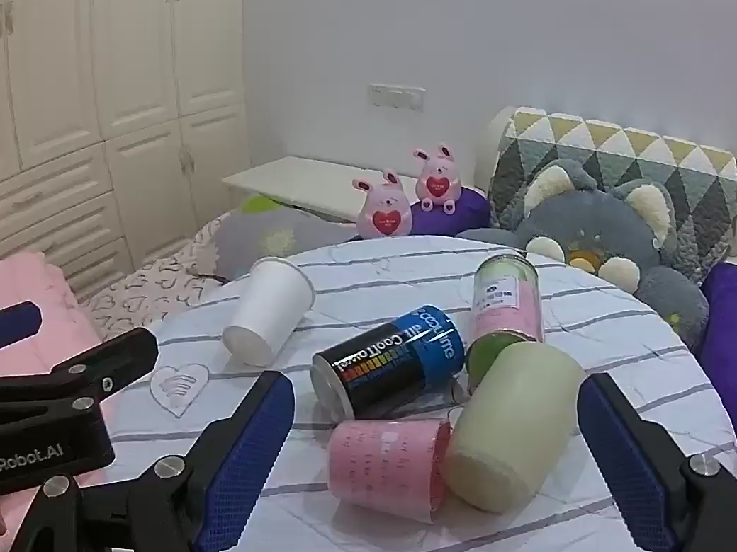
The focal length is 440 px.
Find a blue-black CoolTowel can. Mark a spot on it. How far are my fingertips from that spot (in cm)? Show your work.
Where the fingertips would meet: at (438, 384), depth ≈ 12.9 cm
Blue-black CoolTowel can: at (368, 375), depth ≈ 29.6 cm
Ahead = object depth − fingertip depth = 29.6 − 12.9 = 16.7 cm
Right of the fingertips ≈ -4.7 cm
Down from the fingertips ≈ 4.1 cm
Distance = √(ahead² + right² + down²) = √(16.7² + (-4.7)² + 4.1²) = 17.8 cm
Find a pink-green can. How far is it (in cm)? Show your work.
Location: (506, 282)
Opposite edges: (472, 318), (542, 325)
Apparent span = √((542 − 472)² + (325 − 318)²) = 70 px
Real span ≈ 5.8 cm
Depth = focal length × real span / apparent span = 440 × 5.8 / 70 = 36.5 cm
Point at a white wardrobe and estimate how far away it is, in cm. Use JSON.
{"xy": [77, 107], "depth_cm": 119.1}
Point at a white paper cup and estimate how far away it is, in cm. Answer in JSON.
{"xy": [278, 295], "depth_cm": 37.7}
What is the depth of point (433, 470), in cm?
23.4
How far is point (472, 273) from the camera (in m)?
0.52
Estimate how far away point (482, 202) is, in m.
1.14
